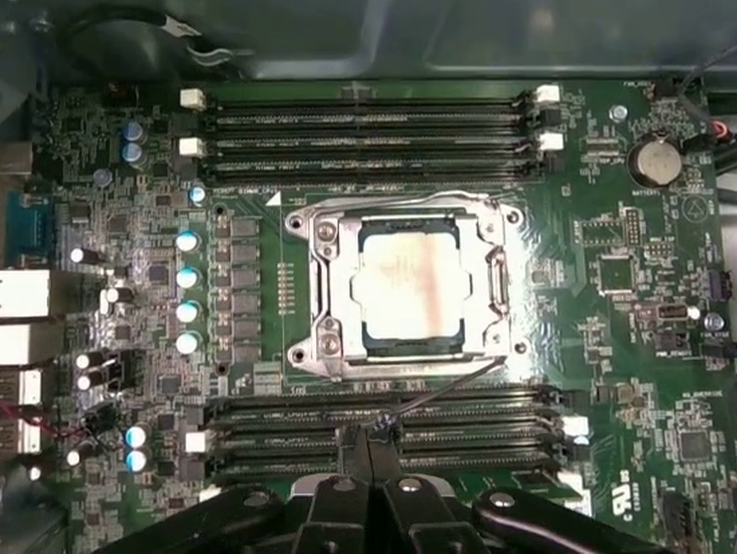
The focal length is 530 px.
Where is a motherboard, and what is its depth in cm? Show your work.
Location: (307, 252)
Edge pixels: (79, 316), (726, 316)
Apparent size = 726 − 79 = 647 px
Real size ≈ 28.0 cm
Depth = focal length × real size ÷ apparent size = 530 × 28.0 ÷ 647 = 22.9 cm
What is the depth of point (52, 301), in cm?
19.6
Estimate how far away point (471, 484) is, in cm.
21.4
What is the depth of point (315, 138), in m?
0.231
